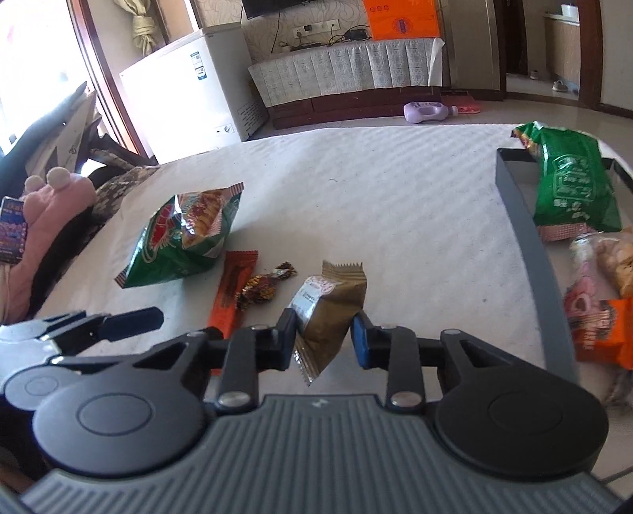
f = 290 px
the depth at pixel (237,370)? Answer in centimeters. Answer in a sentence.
The camera is separated from pixel (237,370) by 6.9 cm.
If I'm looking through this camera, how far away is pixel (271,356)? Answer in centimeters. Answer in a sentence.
In camera coordinates, pixel (271,356) has a depth of 9.2 cm.
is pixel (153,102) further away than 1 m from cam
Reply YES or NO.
YES
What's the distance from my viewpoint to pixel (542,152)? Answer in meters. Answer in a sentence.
The z-distance from the camera to pixel (542,152) is 0.194 m.
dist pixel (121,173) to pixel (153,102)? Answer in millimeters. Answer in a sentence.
The distance separating pixel (121,173) and pixel (153,102) is roughly 905 mm.
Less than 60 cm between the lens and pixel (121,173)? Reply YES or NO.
NO
